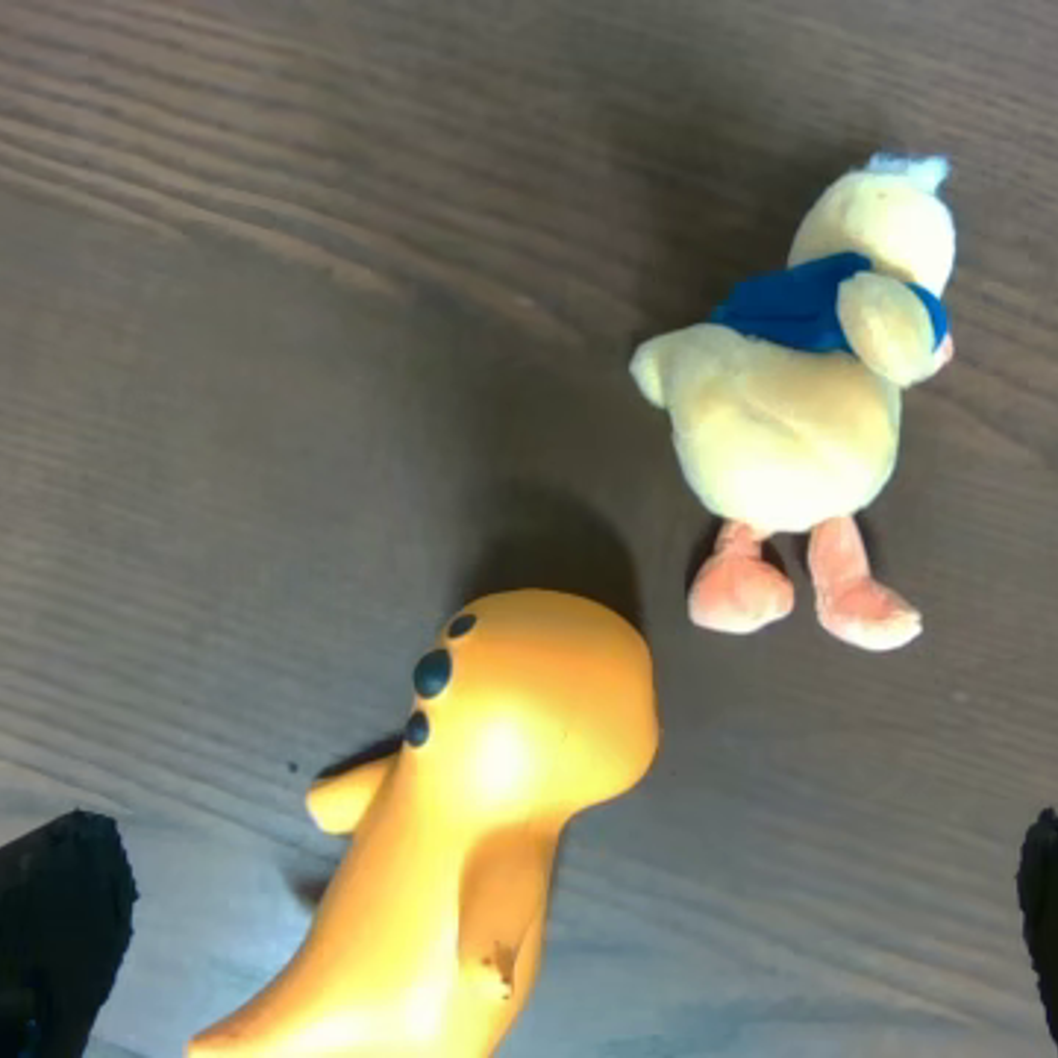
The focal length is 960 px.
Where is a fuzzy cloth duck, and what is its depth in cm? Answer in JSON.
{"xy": [777, 380], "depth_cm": 25.5}
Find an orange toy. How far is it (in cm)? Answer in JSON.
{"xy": [530, 736], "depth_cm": 24.0}
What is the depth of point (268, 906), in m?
0.29
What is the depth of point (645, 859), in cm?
29.9
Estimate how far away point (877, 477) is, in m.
0.27
